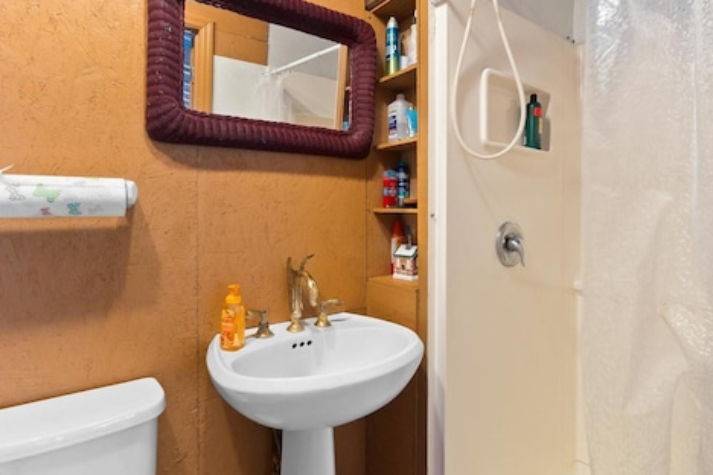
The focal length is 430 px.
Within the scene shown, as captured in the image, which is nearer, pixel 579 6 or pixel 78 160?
pixel 78 160

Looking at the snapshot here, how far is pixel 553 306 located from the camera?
5.19ft

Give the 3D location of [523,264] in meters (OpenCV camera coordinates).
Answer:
(0.56, 0.09, 1.44)

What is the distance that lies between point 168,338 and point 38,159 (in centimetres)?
53

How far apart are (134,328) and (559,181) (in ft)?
4.78

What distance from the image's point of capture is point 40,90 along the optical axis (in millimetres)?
943

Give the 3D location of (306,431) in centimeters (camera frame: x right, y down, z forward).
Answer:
(-13, 50, 113)

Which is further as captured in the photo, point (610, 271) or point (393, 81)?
point (393, 81)

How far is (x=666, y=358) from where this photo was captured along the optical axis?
0.79m

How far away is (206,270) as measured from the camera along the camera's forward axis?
1.18m

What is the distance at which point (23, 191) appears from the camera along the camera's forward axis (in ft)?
2.78

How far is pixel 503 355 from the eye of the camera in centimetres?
141

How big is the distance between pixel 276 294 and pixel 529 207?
2.92 feet

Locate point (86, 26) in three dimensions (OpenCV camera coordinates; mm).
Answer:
(-638, -499, 979)

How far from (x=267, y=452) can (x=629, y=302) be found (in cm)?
107

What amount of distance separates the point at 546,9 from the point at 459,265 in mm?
1037

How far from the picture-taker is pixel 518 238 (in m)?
1.41

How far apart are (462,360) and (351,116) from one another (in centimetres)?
84

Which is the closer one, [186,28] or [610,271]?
[610,271]

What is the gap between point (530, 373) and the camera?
152cm

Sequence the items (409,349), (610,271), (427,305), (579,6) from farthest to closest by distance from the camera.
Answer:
(579,6), (427,305), (409,349), (610,271)

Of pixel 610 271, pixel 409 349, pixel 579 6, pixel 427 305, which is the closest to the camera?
pixel 610 271

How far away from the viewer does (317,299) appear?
1.28 m
